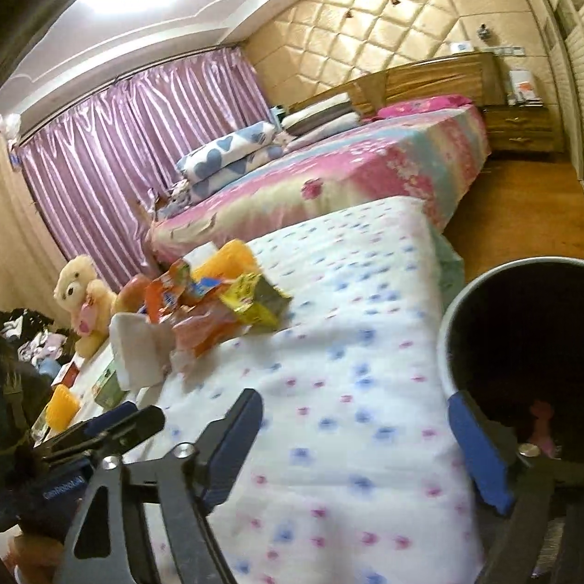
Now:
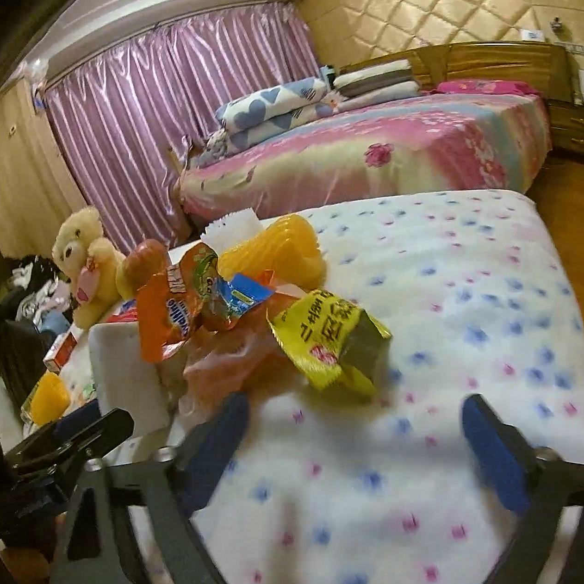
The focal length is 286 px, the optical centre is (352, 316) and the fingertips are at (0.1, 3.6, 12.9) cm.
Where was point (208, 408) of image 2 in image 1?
[187, 348]
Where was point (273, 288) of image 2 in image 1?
[222, 281]
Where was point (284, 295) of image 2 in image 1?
[229, 283]
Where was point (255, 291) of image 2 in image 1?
[213, 284]
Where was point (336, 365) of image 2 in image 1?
[249, 303]
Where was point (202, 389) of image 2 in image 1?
[183, 336]
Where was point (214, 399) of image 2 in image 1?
[190, 342]
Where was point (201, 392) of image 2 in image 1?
[182, 338]
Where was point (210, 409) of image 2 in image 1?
[188, 349]
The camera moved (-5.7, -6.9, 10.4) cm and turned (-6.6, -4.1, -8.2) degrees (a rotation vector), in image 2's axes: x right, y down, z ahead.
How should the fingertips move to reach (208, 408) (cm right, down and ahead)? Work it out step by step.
Same point in image 1: (187, 348)
Lens distortion: too large to triangulate
Estimated depth ≈ 13.9 cm
Right of the camera ≈ -8.0 cm
Down from the camera ≈ 5.1 cm
From the fingertips = (right, down, depth) - fingertips = (-8.0, 5.1, 13.9) - (0.1, 3.6, 12.9) = (-8.1, 1.5, 1.0) cm
Would closing now pinch that exact spot? no
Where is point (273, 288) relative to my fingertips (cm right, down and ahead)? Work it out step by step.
Same point in image 1: (222, 281)
Lens distortion: too large to triangulate
Estimated depth ≈ 16.7 cm
Right of the camera ≈ -4.8 cm
Down from the camera ≈ -1.7 cm
From the fingertips = (right, down, depth) - fingertips = (-4.8, -1.7, 16.7) - (0.1, 3.6, 12.9) = (-4.9, -5.3, 3.8) cm
Would closing now pinch that exact spot? no
